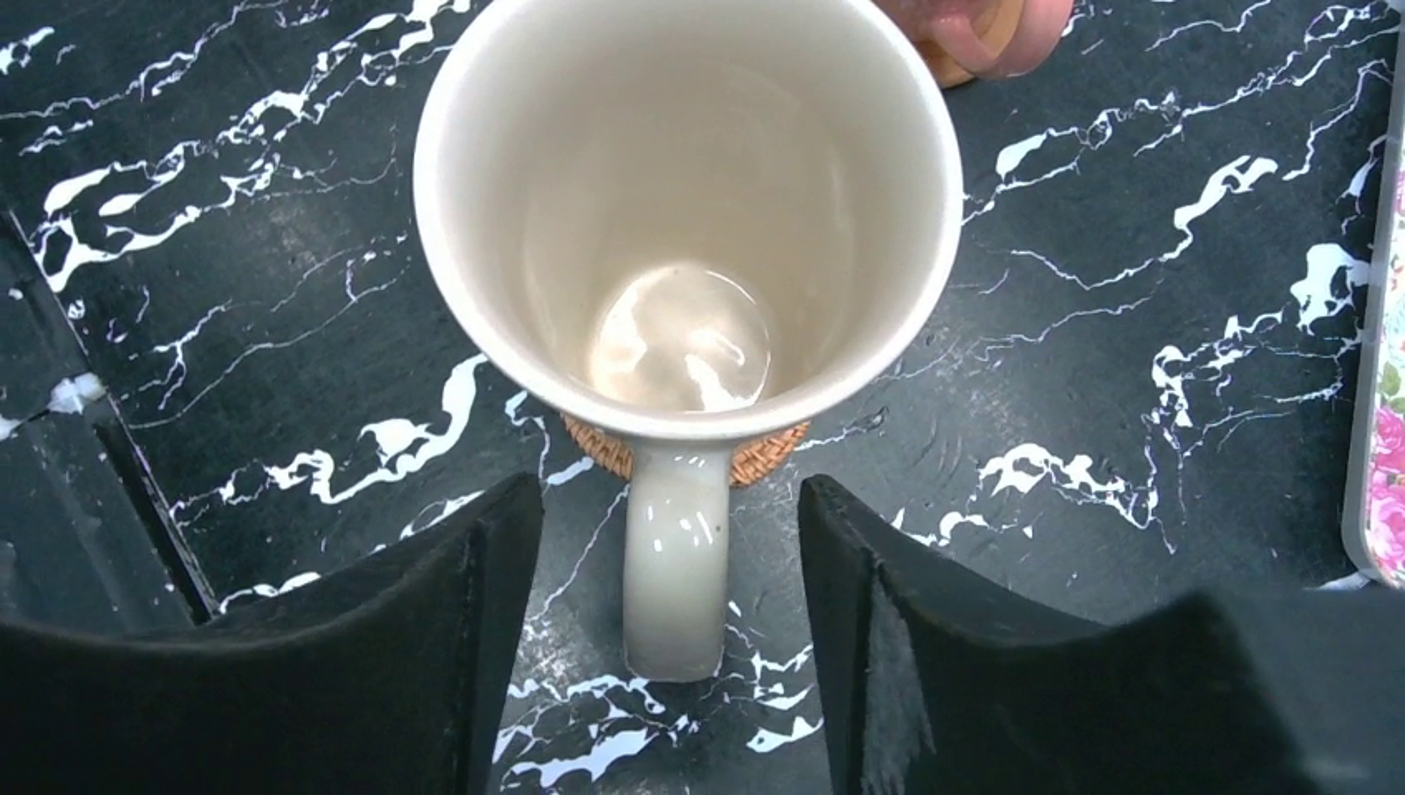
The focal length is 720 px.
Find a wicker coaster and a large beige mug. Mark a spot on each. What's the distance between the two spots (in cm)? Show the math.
Wicker coaster: pixel (607, 456), depth ≈ 25.0 cm
Large beige mug: pixel (690, 164), depth ≈ 16.9 cm
Offset across the image ≈ 8.1 cm
Depth offset = 25.0 - 16.9 = 8.1 cm
Distance = √(offset across the image² + depth offset²) = √(8.1² + 8.1²) = 11.5 cm
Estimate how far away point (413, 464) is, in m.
0.254
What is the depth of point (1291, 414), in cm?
26.8
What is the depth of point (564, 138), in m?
0.145
